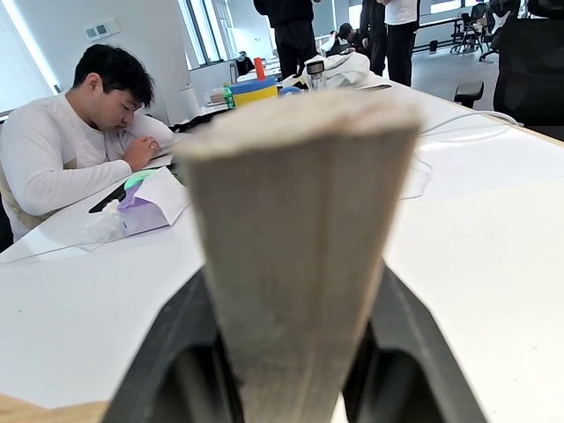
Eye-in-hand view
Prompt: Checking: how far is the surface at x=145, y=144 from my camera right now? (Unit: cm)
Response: 93.2 cm

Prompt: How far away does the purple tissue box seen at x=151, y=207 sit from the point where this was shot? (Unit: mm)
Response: 512 mm

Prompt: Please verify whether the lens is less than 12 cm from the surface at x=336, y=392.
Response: Yes

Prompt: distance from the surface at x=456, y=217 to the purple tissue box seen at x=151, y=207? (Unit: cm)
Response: 51.4 cm

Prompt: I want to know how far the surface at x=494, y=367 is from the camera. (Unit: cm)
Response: 21.0 cm

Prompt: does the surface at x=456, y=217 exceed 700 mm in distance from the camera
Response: No

